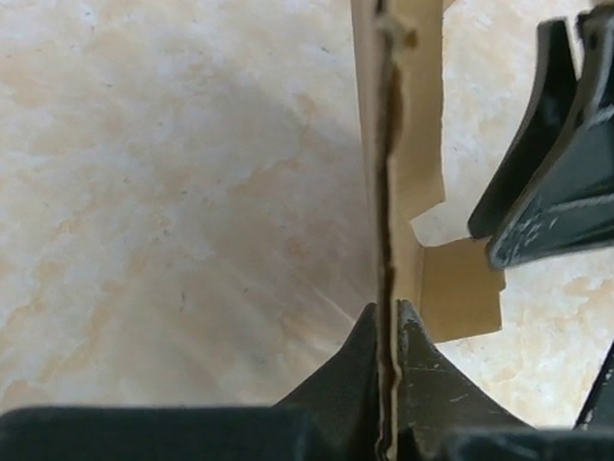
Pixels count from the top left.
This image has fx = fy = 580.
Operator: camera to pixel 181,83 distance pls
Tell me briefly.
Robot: Approximately 38.6 cm.
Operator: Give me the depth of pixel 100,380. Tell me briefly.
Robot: Roughly 29.2 cm.
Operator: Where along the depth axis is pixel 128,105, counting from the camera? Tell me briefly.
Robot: Roughly 36.7 cm.
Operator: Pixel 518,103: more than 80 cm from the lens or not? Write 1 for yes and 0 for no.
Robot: 0
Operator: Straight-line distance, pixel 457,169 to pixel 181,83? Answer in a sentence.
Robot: My estimate is 20.0 cm.
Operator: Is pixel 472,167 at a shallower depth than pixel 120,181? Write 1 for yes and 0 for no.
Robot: 0
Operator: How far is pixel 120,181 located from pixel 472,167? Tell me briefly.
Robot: 24.5 cm or so.
